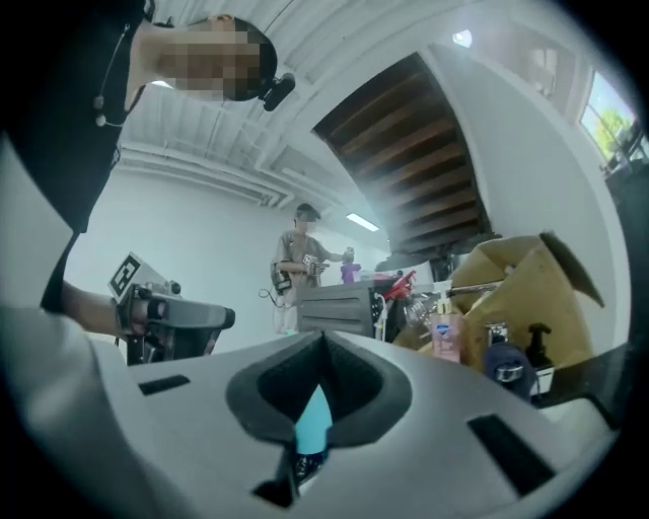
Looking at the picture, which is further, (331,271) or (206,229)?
(331,271)

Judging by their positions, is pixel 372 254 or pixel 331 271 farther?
pixel 372 254

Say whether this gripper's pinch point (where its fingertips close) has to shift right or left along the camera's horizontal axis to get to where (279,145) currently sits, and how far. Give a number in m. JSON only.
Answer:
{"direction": "left", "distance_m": 0.468}

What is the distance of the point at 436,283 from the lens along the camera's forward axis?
29.5cm

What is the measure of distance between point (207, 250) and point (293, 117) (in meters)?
1.739

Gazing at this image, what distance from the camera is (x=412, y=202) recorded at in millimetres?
1623

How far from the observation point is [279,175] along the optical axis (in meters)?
1.776

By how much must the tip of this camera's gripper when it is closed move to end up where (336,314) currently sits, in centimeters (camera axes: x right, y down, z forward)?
(6.3, 21.7, 58.4)

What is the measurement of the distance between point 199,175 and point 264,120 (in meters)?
1.133

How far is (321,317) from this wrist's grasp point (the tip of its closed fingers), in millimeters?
699

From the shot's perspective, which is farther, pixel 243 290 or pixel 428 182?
pixel 243 290

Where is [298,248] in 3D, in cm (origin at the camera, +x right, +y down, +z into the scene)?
(-22.0, -7.3, 129.5)

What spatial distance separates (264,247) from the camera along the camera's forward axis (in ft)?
6.887

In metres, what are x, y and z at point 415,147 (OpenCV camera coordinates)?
(0.881, -1.067, 1.165)

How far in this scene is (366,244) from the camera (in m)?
3.806

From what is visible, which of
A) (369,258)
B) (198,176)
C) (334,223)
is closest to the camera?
(198,176)

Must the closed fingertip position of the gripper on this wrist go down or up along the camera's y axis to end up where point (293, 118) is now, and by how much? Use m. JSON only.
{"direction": "up", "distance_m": 1.322}

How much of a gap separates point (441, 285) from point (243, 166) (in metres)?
2.441

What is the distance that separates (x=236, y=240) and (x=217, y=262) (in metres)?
0.379

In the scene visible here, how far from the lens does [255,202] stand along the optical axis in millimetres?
2153

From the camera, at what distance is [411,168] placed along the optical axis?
4.452 ft

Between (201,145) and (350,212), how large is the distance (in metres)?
2.535

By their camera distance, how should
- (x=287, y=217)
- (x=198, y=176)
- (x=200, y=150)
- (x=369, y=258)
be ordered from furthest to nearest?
1. (x=369, y=258)
2. (x=287, y=217)
3. (x=198, y=176)
4. (x=200, y=150)

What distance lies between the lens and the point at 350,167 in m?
1.582

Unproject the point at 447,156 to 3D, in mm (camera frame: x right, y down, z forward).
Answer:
(1198, -980, 1083)

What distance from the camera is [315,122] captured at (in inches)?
45.49

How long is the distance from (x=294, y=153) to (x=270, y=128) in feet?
1.438
